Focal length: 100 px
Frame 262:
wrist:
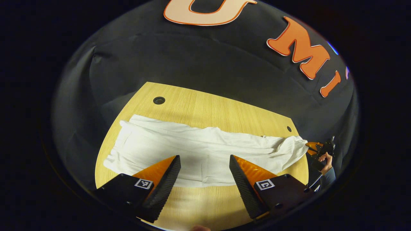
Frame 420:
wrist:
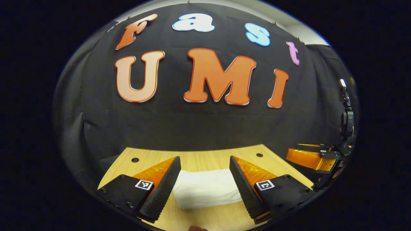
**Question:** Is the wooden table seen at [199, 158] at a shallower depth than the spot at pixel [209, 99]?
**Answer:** nope

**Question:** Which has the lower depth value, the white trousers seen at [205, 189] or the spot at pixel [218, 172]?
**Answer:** the white trousers seen at [205, 189]

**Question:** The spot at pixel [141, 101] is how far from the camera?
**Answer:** roughly 47.4cm

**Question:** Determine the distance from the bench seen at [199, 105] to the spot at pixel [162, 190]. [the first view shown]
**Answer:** roughly 46.1cm

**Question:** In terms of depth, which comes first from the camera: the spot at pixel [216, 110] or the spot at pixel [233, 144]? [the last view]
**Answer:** the spot at pixel [216, 110]

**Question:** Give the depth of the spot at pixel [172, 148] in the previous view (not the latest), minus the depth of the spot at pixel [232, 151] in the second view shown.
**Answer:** -44.4cm

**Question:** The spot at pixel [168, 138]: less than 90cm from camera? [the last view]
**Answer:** yep

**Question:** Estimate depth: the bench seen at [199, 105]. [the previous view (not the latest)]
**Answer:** roughly 50.4cm

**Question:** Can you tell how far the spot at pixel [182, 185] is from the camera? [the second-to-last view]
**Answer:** roughly 24.1cm

